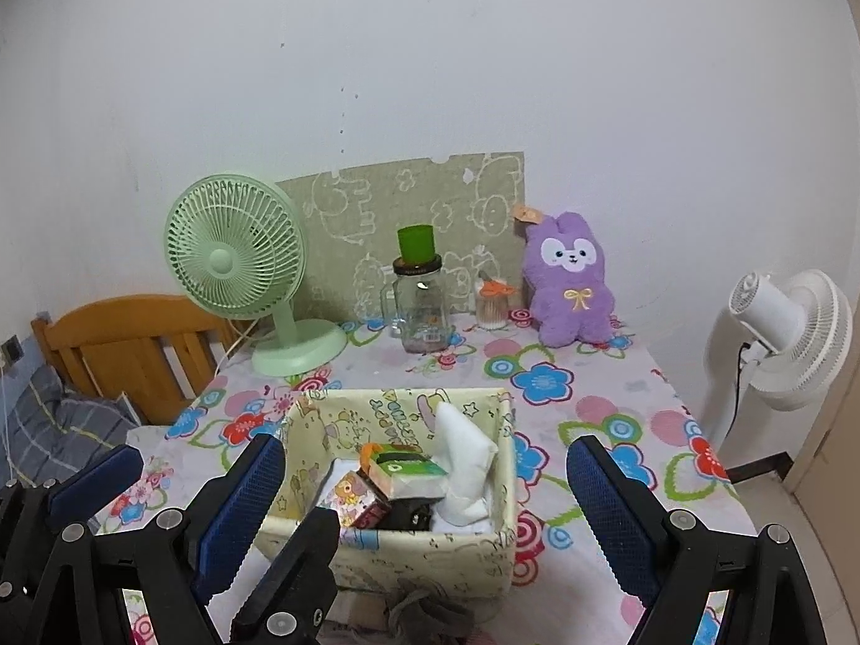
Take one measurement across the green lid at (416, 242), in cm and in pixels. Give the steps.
Real size ≈ 5.4 cm
Edge pixels: (414, 226), (419, 263)
Apparent size = sqrt((419 - 414)^2 + (263 - 226)^2) = 37 px
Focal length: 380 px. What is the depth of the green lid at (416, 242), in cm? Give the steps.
Distance from the camera = focal length * real size / apparent size = 380 * 5.4 / 37 = 55.5 cm
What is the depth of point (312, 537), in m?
0.09
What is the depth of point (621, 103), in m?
0.50
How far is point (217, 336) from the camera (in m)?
0.77
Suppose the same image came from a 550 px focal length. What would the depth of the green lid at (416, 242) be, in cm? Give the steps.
Distance from the camera = focal length * real size / apparent size = 550 * 5.4 / 37 = 80.3 cm
